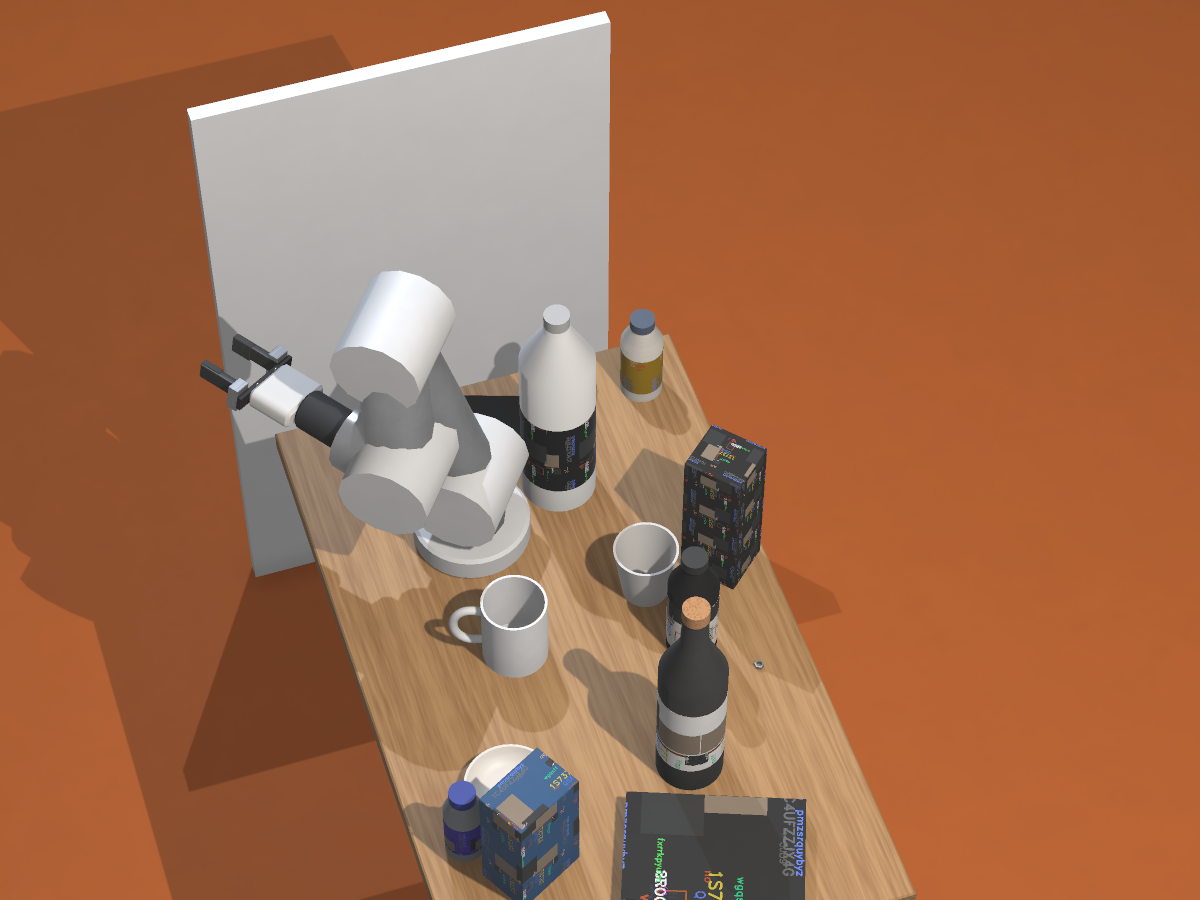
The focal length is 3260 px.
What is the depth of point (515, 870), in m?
3.467
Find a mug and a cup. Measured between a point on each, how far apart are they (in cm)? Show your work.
Mug: at (509, 625), depth ~ 373.8 cm
Cup: at (645, 562), depth ~ 377.7 cm
Gap across the image ~ 17.2 cm
Depth gap = 377.7 - 373.8 = 3.9 cm
Distance = sqrt(gap across the image**2 + depth gap**2) = sqrt(17.2**2 + 3.9**2) = 17.6 cm
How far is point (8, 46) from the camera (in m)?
5.207
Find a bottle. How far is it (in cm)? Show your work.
Pixel: (691, 703)
Edges: (657, 691), (727, 695)
Apparent size = sqrt((727 - 657)**2 + (695 - 691)**2) = 70 px
Physical size ~ 7.5 cm
Depth = focal length * physical size / apparent size = 3260 * 7.5 / 70 = 349.3 cm
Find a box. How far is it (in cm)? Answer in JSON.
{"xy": [530, 827], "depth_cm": 340.2}
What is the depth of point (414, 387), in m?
3.537
